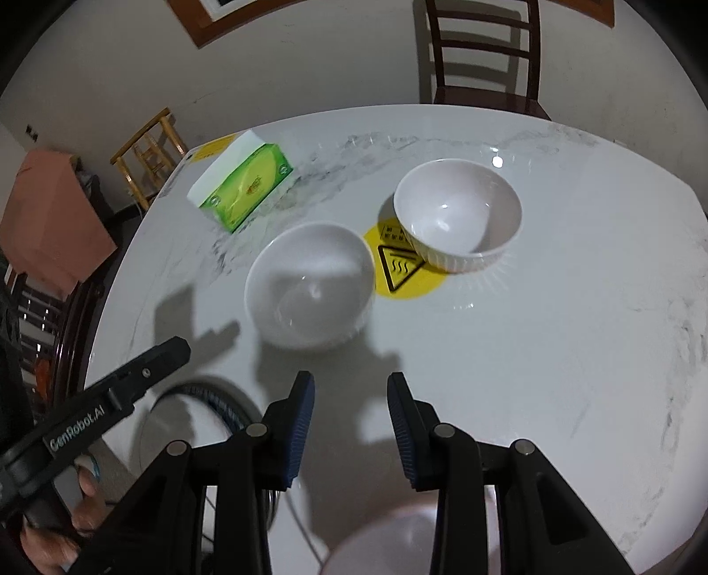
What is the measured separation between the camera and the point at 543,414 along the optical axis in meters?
0.18

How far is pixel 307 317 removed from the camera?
271 mm

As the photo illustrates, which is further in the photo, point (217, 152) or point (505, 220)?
point (217, 152)

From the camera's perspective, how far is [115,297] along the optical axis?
1.351ft

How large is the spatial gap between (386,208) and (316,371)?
0.20 metres

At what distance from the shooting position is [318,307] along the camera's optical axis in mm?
271

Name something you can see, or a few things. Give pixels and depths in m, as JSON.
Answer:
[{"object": "round yellow warning sticker", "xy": [401, 277], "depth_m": 0.260}, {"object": "marble table", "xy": [531, 354], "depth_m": 0.200}, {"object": "green tissue pack", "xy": [241, 186], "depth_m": 0.317}]

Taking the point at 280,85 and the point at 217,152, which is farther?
the point at 280,85

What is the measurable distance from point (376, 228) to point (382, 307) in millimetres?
93

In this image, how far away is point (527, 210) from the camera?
0.25 meters

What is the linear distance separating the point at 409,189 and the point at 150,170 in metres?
1.41

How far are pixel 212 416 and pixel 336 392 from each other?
0.12 metres

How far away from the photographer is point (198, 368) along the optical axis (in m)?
0.28

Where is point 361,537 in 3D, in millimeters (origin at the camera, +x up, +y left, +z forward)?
(-207, -11, 177)

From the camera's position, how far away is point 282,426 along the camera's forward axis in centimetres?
8.1

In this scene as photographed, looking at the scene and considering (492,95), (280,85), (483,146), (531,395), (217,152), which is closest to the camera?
(531,395)

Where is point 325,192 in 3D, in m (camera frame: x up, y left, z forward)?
(0.148, 0.032, 0.332)

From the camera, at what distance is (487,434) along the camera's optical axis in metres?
0.19
